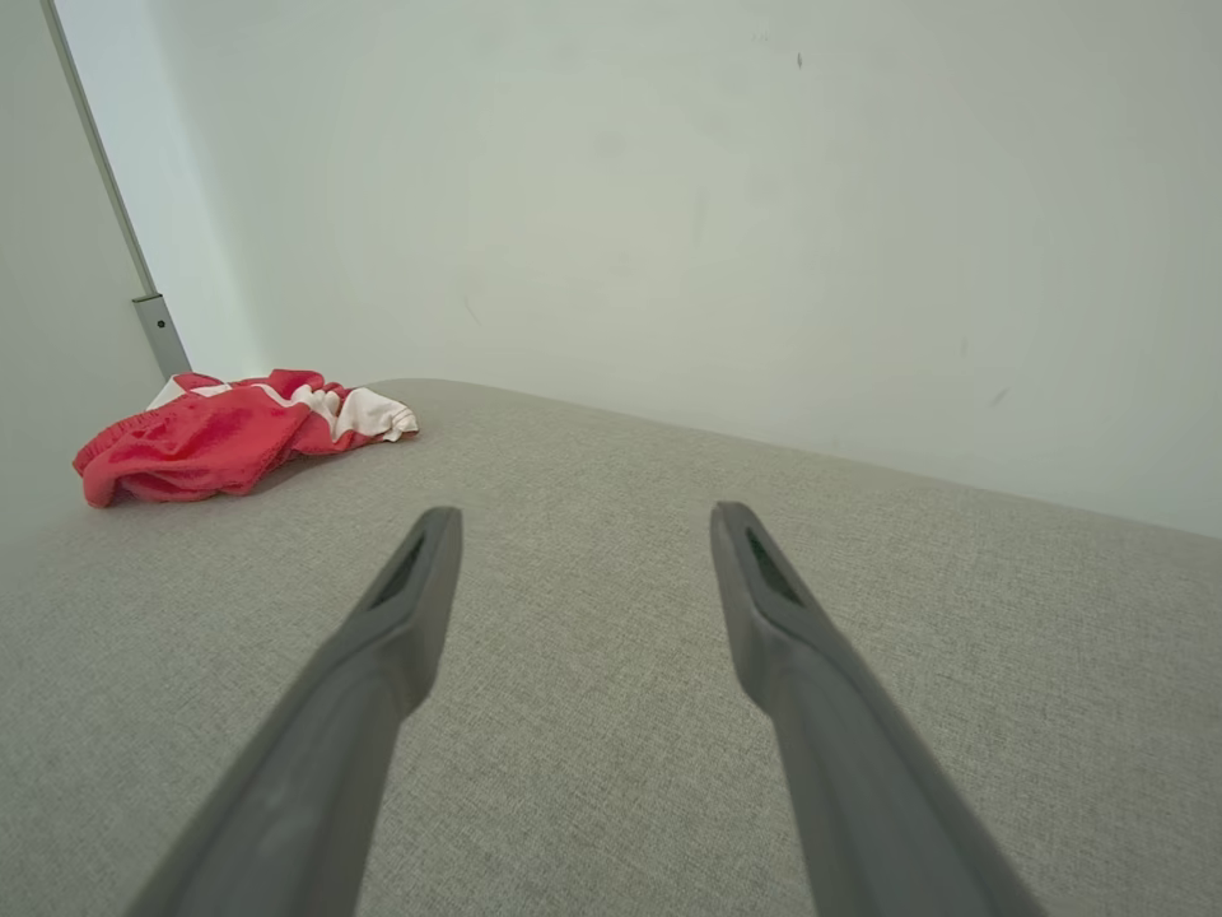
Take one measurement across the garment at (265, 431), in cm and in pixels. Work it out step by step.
Physical size ≈ 21.5 cm
Opposite edges: (86, 444), (415, 421)
Apparent size = √((415 − 86)² + (444 − 421)²) = 330 px
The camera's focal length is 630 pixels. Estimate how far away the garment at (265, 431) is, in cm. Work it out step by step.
Distance = focal length × physical size / apparent size = 630 × 21.5 / 330 = 41.0 cm
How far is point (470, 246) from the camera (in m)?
0.735
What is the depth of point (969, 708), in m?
0.218
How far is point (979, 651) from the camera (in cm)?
24.1
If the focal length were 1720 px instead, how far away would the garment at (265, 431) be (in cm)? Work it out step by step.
Distance = focal length × physical size / apparent size = 1720 × 21.5 / 330 = 112.1 cm
